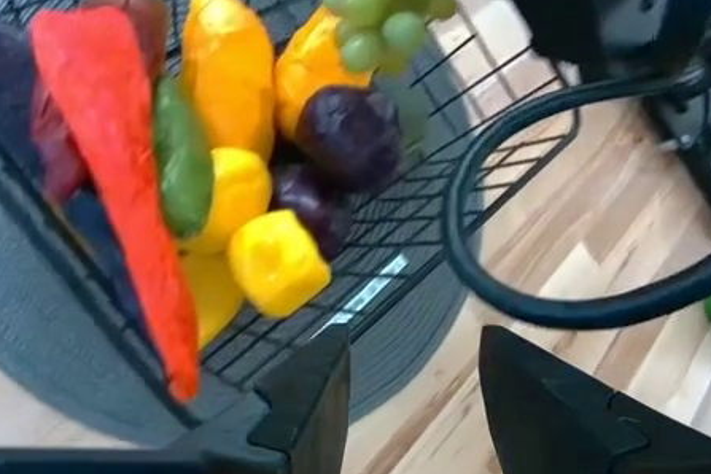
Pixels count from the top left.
Camera's view: is rightward or leftward the way to push the plum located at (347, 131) so it ends up touching the red chili located at (89, 59)?
leftward
In the camera image, with column numbers increasing leftward, does the red chili located at (89, 59) have a smaller or larger column number than the gripper?
larger
If the plum were moved to exactly where the red chili located at (89, 59) is, would it look smaller in the photo?
no
In a camera frame with z pointing forward, is the z-offset from the red chili located at (89, 59) to the plum positive or negative?
positive
